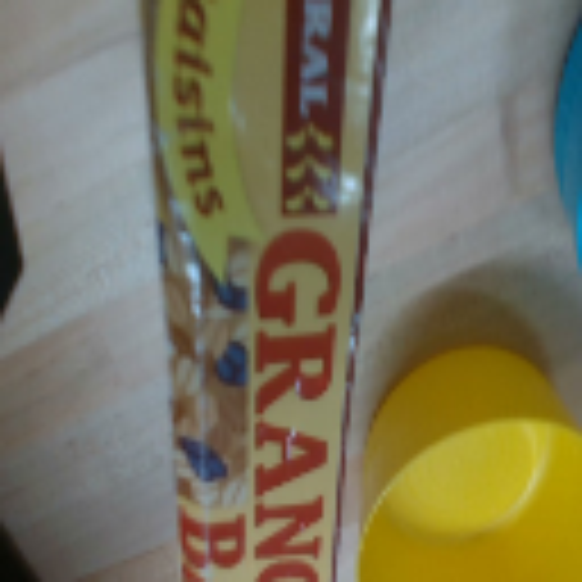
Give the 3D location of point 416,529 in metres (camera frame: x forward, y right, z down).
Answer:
(0.288, 0.063, 0.092)

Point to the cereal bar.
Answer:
(261, 343)

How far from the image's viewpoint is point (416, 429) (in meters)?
0.23

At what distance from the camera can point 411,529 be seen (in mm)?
288

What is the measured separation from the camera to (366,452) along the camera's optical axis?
10.31 inches

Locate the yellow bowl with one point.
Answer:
(479, 488)

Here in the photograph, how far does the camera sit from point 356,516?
11.61 inches

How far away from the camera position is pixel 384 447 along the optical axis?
24.3cm

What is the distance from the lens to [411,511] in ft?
0.94

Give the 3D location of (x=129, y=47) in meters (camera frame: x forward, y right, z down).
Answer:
(0.187, -0.054, -0.060)

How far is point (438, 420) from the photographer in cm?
22.9

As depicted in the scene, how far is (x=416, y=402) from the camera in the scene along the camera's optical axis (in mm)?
241
